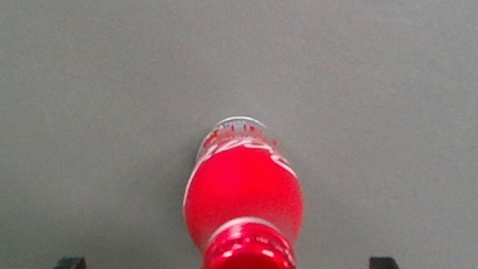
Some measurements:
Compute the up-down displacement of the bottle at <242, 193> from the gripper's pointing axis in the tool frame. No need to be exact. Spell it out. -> up twelve millimetres
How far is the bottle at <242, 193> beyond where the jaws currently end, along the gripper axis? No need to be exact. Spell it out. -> thirty-five millimetres
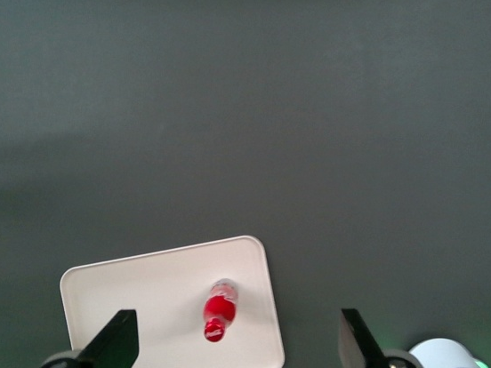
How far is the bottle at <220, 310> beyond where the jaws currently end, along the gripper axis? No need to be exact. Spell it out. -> three hundred twenty-nine millimetres
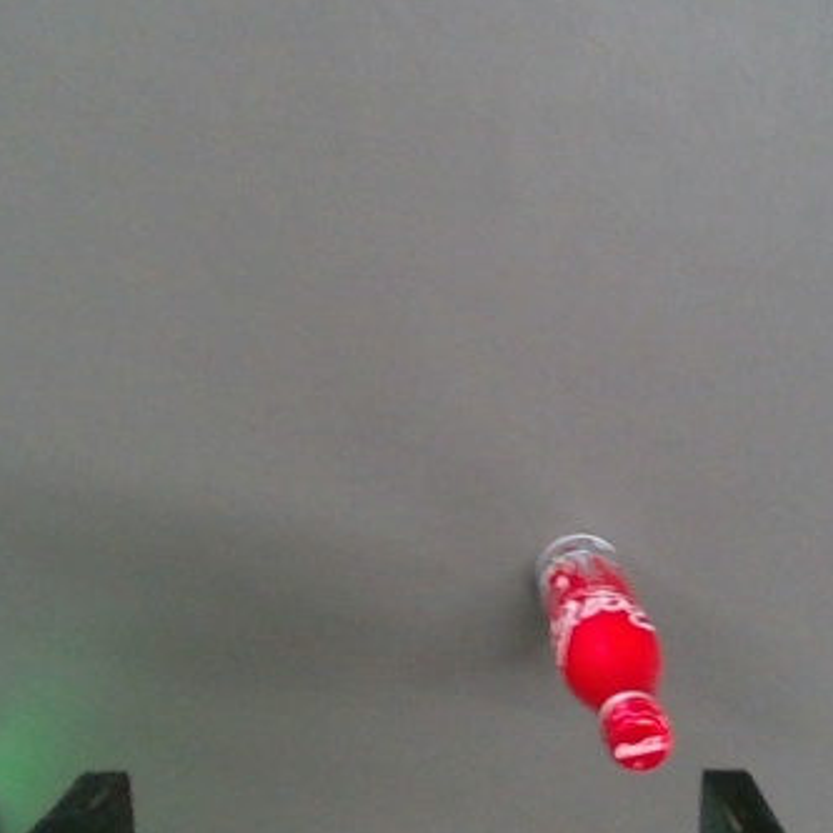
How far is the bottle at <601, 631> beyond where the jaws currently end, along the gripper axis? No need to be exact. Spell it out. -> three hundred millimetres
